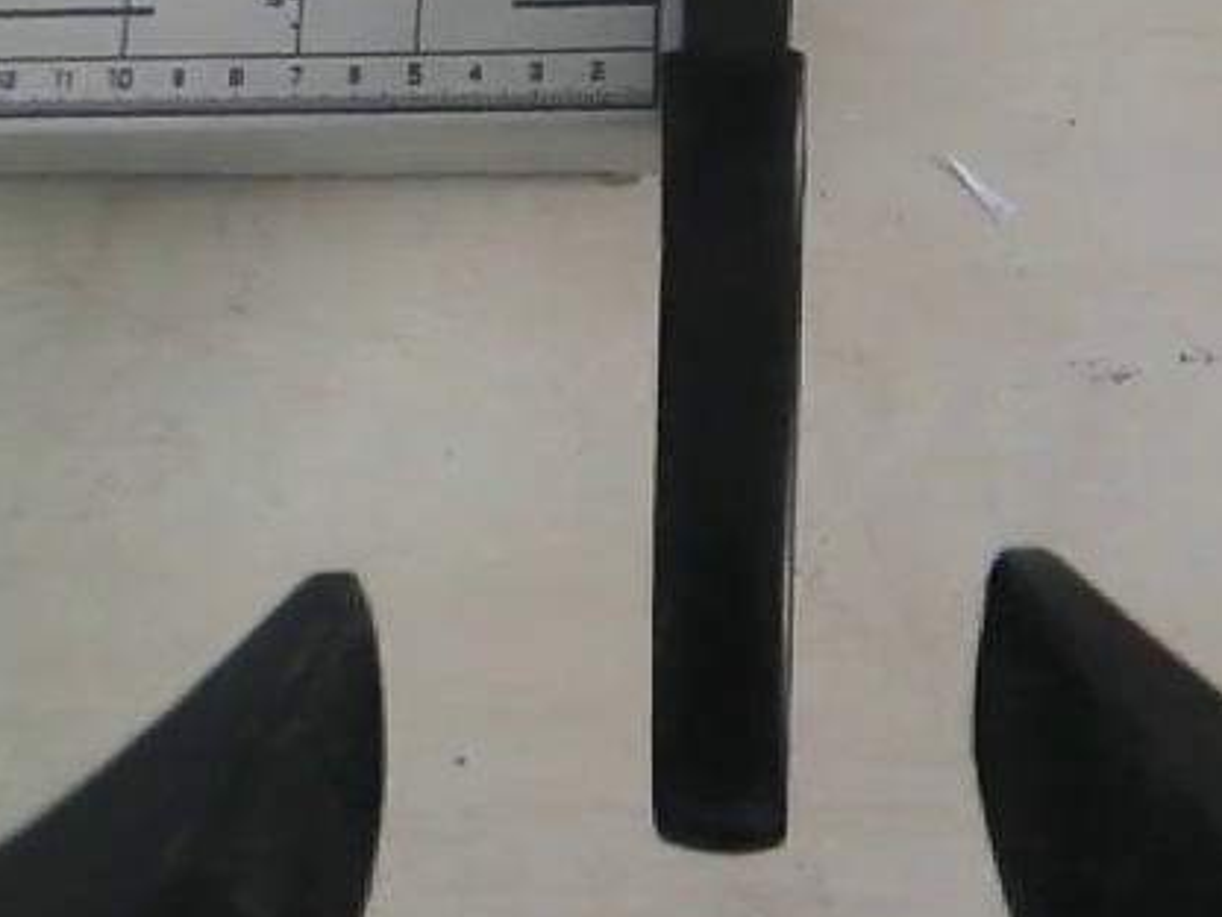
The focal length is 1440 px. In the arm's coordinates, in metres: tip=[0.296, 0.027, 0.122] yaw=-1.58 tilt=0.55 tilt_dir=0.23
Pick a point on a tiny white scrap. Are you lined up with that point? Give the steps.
Tiny white scrap: pixel (979, 189)
Where the gripper would land: (746, 630)
Gap right in the picture: about 0.037 m
Gap up in the picture: about 0.075 m
Picture right, in the arm's axes = (cos(yaw), sin(yaw)) = (cos(-1.58), sin(-1.58)) = (-0.009, -1.000)
Picture up, in the arm's axes = (-sin(yaw), cos(yaw)) = (1.000, -0.009)
Move = gap right * picture right + gap up * picture up = 0.037 * (-0.009, -1.000) + 0.075 * (1.000, -0.009) = (0.075, -0.038) m
Target = tip + move = (0.296, 0.027) + (0.075, -0.038) = (0.371, -0.011) m
Distance to move = sqrt(0.075^2 + (-0.038)^2) = 0.084 m
Lined up (within 0.02 m)? 0.084 >= 0.02, so no
